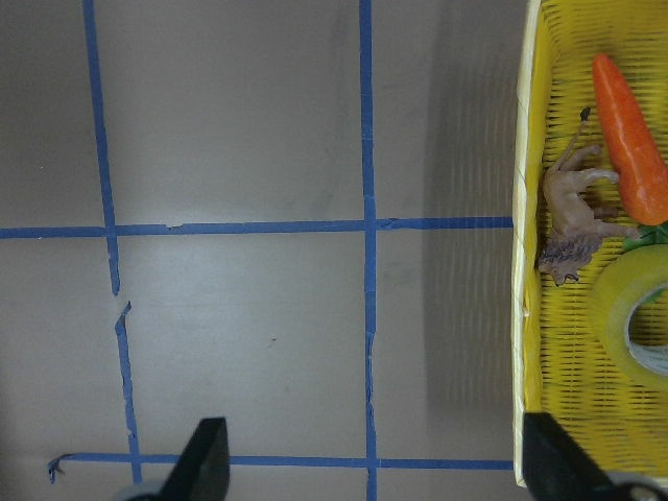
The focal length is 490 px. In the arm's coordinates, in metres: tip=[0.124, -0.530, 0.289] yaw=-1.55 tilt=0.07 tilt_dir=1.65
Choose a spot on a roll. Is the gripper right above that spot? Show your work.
Roll: pixel (634, 277)
Spot straight below the gripper: (373, 276)
Error right in the picture ~ 0.204 m
Error up in the picture ~ 0.007 m
Picture right, in the arm's axes = (cos(yaw), sin(yaw)) = (cos(-1.55), sin(-1.55)) = (0.021, -1.000)
Picture up, in the arm's axes = (-sin(yaw), cos(yaw)) = (1.000, 0.021)
Move = error right * picture right + error up * picture up = 0.204 * (0.021, -1.000) + 0.007 * (1.000, 0.021) = (0.011, -0.204) m
Target = tip + move = (0.124, -0.530) + (0.011, -0.204) = (0.135, -0.734) m
Distance to move = sqrt(0.011**2 + (-0.204)**2) = 0.204 m
Lined up (within 0.02 m)? 0.204 >= 0.02, so no
